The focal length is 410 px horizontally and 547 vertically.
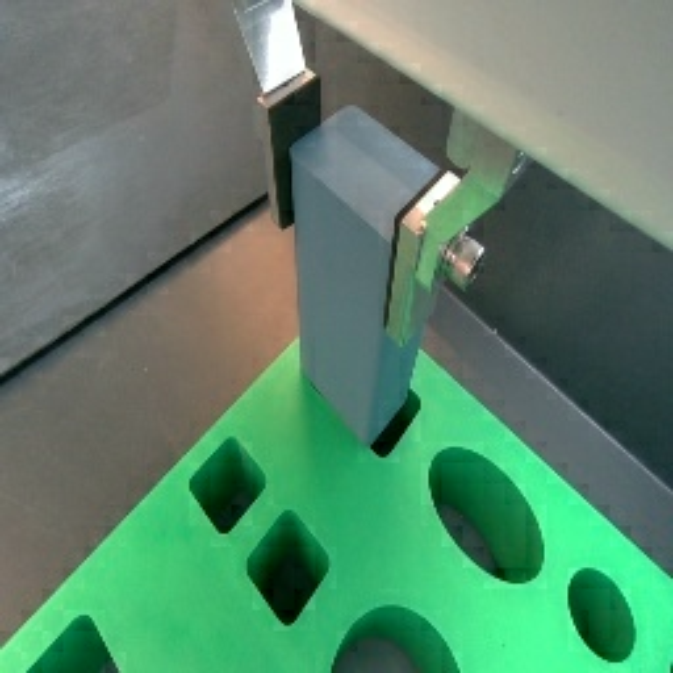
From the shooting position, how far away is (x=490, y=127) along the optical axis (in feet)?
0.247

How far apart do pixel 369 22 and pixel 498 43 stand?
29 mm

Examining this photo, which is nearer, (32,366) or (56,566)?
(56,566)

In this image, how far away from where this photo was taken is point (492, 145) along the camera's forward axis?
8.9 centimetres

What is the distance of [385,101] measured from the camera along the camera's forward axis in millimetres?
317

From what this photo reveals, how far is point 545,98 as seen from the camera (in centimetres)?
6.7

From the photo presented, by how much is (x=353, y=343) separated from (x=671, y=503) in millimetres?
228

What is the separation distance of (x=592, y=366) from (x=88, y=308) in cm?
33.7

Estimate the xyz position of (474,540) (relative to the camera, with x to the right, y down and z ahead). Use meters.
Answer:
(0.080, 0.084, 0.225)

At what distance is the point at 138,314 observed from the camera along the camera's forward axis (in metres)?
0.290

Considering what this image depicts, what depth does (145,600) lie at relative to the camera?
161mm

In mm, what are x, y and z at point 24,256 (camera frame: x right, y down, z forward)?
(-196, -39, 262)

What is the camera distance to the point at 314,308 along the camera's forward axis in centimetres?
16.8

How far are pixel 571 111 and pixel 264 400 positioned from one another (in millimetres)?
166

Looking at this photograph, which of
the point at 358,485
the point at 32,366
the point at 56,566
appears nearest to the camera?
the point at 358,485

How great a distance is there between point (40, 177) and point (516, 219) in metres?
0.316

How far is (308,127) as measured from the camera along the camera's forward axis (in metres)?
0.136

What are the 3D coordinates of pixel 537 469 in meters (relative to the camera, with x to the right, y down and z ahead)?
(0.101, 0.048, 0.197)

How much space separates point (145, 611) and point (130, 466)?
0.093 metres

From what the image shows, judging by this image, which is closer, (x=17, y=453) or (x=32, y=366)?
(x=17, y=453)

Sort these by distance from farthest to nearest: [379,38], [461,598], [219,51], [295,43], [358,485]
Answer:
[219,51], [358,485], [461,598], [295,43], [379,38]

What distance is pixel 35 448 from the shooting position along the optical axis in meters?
0.239

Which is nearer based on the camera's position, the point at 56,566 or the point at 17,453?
the point at 56,566
